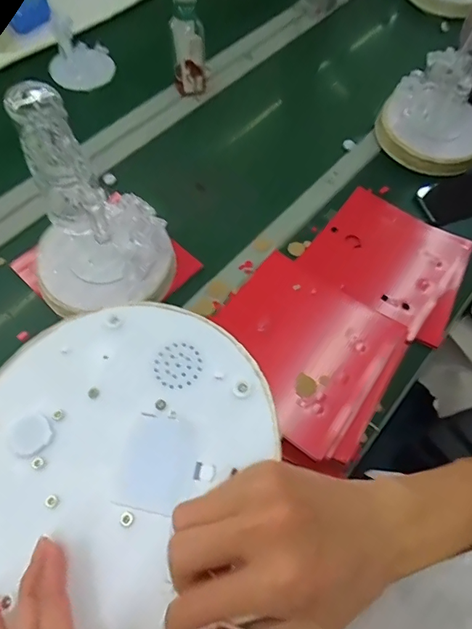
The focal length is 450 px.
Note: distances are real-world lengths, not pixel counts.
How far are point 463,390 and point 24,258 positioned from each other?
0.79m

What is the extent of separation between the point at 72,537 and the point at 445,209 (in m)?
0.85

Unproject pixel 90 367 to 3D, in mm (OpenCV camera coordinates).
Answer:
(-103, 38, 322)

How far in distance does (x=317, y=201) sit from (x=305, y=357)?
33.1 cm

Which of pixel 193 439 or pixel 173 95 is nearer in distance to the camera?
pixel 193 439

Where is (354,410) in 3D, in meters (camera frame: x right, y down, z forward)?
(0.159, 0.128, 0.606)

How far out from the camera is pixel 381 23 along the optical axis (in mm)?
1452

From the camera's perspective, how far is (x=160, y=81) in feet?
3.98

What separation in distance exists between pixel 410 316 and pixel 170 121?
68.6 centimetres

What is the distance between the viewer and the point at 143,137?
3.402 ft

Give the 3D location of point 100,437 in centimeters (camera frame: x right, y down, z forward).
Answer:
(-8.9, 8.1, 30.0)

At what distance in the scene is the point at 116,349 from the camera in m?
0.33

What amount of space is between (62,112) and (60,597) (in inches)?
16.69

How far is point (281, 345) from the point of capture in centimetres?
64.5

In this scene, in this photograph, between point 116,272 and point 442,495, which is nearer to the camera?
point 442,495

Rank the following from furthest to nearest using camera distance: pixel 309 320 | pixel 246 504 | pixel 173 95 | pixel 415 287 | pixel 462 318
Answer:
pixel 173 95 → pixel 462 318 → pixel 415 287 → pixel 309 320 → pixel 246 504

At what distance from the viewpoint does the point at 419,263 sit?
0.76 metres

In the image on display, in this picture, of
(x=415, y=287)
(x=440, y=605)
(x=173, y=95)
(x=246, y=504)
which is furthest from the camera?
(x=173, y=95)

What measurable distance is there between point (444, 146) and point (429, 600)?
0.80 meters

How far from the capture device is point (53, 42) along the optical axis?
90.5cm

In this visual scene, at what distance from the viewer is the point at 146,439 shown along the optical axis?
29.5cm

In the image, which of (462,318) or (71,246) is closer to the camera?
(71,246)

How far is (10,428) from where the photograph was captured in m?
0.31
